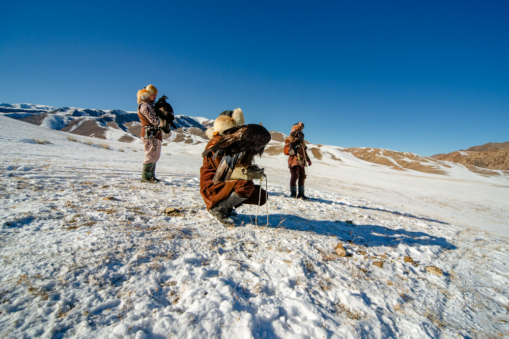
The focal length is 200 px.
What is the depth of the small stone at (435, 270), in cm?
247.4
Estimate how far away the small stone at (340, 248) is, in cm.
258.4
